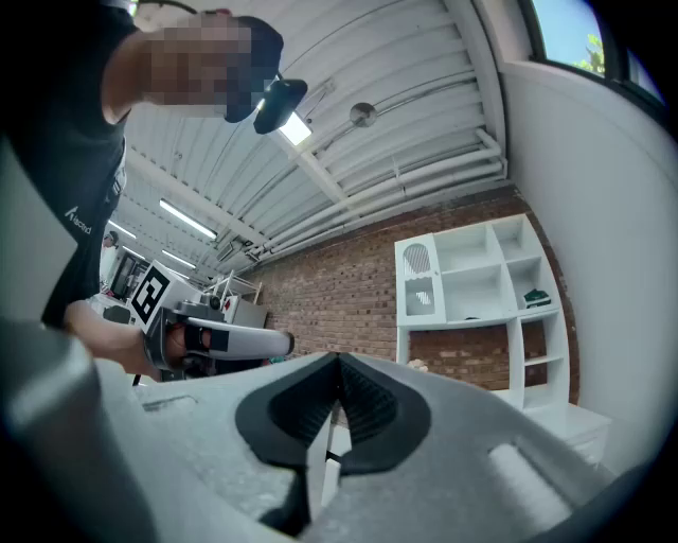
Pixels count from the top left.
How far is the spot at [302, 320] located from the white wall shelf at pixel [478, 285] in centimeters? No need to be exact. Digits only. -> 192
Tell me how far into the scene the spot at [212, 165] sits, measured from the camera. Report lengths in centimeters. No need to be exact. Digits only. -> 179
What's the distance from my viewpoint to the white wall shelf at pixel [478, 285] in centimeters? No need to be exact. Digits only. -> 96
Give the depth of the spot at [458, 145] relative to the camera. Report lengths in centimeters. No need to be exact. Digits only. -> 125
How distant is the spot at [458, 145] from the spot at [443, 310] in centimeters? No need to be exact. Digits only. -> 178
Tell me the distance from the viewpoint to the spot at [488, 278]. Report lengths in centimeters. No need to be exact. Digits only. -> 91
